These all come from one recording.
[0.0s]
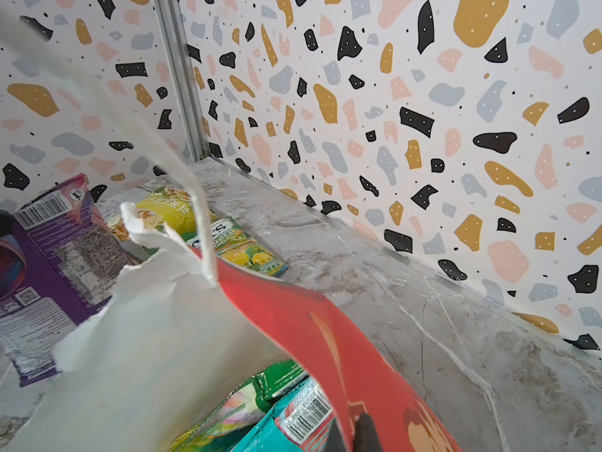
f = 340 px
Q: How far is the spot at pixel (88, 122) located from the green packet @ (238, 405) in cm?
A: 61.4 cm
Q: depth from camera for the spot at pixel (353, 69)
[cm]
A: 48.5 cm
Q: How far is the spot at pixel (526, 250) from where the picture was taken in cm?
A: 40.8 cm
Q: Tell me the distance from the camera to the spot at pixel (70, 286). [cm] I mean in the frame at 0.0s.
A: 32.3 cm
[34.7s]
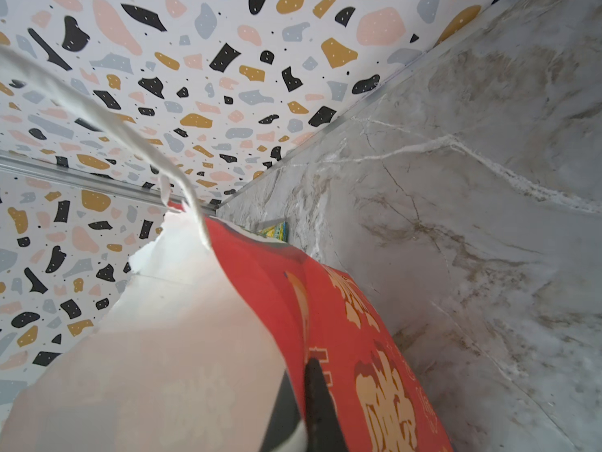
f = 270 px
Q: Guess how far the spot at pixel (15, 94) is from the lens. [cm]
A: 46.1 cm
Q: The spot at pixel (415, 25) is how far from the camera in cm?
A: 34.7 cm
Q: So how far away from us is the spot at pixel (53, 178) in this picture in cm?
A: 65.9 cm
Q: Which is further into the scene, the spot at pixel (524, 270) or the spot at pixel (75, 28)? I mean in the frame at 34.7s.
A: the spot at pixel (75, 28)
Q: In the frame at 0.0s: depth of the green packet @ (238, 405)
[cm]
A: 26.9 cm
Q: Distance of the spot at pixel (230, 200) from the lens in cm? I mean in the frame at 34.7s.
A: 81.6 cm
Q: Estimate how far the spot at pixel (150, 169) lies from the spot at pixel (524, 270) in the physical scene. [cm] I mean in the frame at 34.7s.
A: 74.0 cm
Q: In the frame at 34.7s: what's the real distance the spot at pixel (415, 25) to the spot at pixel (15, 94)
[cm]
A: 64.5 cm
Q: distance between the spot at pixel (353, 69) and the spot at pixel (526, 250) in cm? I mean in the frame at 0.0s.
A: 33.8 cm
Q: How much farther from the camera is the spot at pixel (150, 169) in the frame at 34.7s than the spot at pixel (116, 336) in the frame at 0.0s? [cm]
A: 47.1 cm
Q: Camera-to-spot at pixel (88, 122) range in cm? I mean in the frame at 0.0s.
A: 68.7 cm
